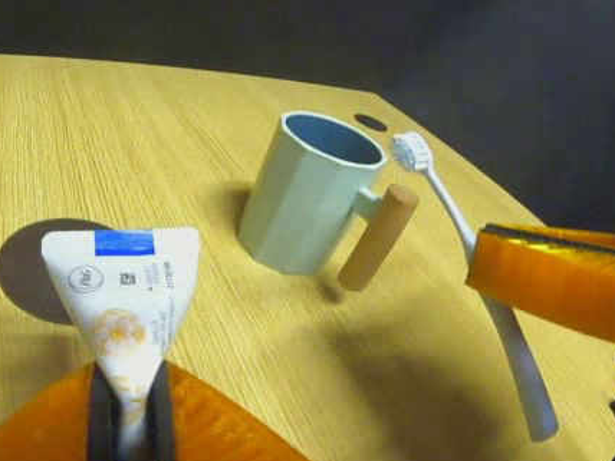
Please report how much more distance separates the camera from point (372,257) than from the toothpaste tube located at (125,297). about 18.7 centimetres
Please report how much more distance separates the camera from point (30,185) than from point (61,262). about 17.3 centimetres
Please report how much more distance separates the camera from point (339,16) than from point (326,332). about 31.3 centimetres
